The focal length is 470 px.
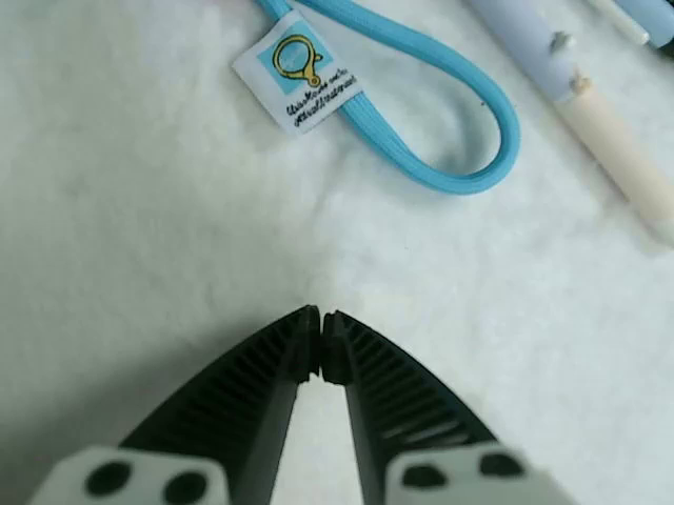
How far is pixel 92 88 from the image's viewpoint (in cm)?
13.2

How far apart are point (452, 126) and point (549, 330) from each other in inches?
2.84

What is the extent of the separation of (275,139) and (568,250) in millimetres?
101

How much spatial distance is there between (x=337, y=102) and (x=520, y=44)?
63 millimetres

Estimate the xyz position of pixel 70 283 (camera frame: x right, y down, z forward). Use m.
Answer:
(-0.074, 0.008, 0.128)

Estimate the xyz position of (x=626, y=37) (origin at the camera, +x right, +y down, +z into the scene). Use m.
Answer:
(0.096, -0.074, 0.163)

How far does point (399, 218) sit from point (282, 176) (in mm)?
38

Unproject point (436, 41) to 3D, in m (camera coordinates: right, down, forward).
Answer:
(0.027, -0.064, 0.144)

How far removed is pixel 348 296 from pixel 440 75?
75 millimetres

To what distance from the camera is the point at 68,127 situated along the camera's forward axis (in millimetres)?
130

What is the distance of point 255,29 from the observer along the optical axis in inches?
5.54

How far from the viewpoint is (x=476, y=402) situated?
0.147 metres

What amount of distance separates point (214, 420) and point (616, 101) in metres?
0.158

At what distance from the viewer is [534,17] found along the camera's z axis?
15.4cm

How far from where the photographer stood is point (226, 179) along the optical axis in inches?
5.40

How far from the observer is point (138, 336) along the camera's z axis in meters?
0.130

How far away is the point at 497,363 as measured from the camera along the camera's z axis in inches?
5.87

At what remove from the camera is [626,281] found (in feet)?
0.524
